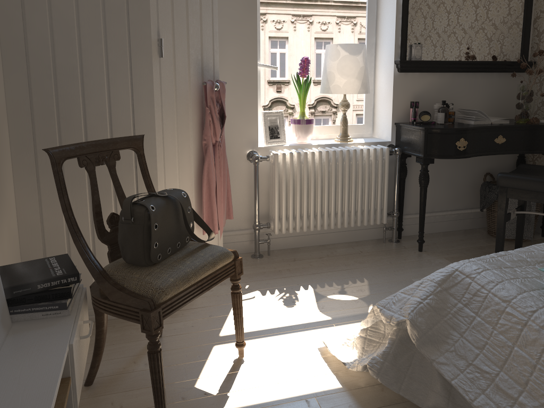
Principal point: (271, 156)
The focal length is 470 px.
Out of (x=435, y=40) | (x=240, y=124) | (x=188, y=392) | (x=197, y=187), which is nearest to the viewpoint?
(x=188, y=392)

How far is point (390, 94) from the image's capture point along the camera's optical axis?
3.22 metres

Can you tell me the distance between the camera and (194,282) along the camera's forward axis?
1.63 meters

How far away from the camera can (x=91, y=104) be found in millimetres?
2069

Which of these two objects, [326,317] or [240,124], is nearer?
[326,317]

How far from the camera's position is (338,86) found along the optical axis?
3034mm

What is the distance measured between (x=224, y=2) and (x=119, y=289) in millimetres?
1868

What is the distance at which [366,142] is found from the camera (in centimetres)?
321

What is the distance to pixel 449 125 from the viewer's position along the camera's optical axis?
302 cm

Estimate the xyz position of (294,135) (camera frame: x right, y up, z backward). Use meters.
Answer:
(0.15, 0.14, -3.13)

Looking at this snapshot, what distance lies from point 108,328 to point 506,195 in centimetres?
222

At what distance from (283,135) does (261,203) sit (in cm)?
47

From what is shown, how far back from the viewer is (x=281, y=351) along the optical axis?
196 cm

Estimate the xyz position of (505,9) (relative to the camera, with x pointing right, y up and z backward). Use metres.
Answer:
(1.66, 1.05, -3.33)

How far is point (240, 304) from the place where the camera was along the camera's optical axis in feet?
6.17

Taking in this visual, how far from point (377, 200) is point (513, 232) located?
0.99 meters

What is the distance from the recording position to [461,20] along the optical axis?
325 cm

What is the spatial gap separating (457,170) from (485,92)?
1.96 ft

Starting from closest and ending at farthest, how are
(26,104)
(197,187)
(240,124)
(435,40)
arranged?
(26,104), (197,187), (240,124), (435,40)

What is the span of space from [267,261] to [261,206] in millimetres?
354

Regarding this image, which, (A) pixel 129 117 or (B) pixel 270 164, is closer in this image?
(A) pixel 129 117

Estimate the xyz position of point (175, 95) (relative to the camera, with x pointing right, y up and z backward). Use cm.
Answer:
(-47, 30, -227)

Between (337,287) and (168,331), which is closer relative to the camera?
(168,331)
